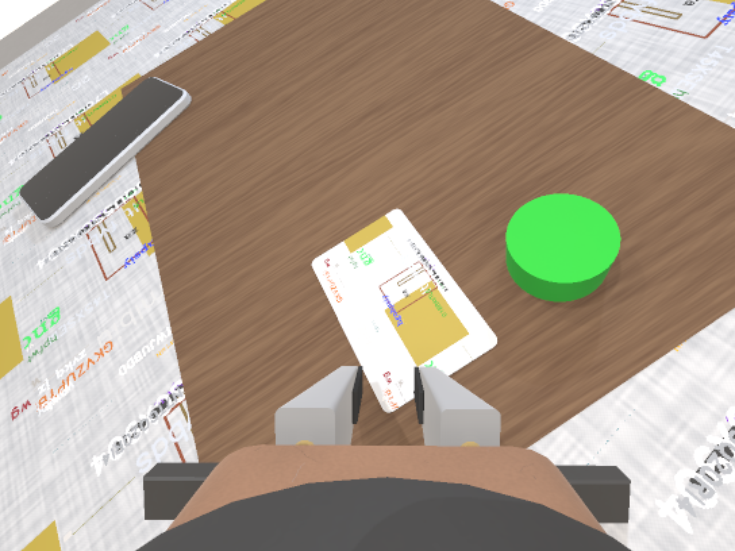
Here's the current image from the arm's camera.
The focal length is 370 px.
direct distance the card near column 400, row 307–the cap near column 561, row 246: 70 mm.
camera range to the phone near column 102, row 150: 297 mm.
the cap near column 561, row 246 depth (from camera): 136 mm.
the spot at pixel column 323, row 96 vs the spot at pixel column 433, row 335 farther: The spot at pixel column 323, row 96.
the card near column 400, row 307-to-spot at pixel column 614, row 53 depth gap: 27 mm.
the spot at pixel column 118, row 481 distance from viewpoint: 174 mm.
